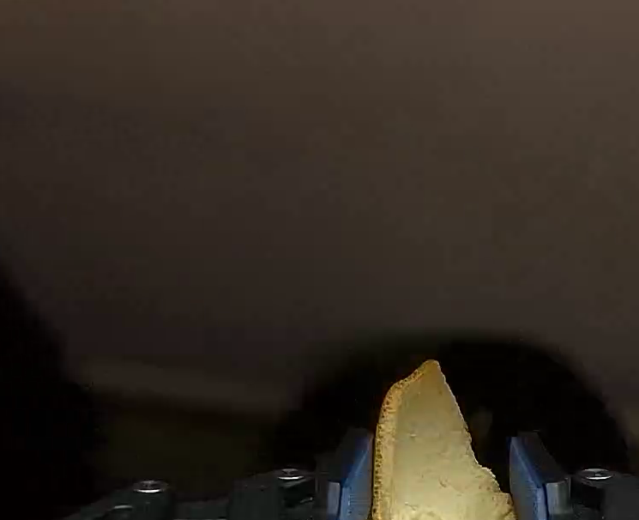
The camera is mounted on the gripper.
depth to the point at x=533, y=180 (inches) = 13
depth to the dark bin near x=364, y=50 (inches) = 11
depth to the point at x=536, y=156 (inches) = 12
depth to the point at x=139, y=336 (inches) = 21
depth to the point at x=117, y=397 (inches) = 24
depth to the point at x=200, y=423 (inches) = 24
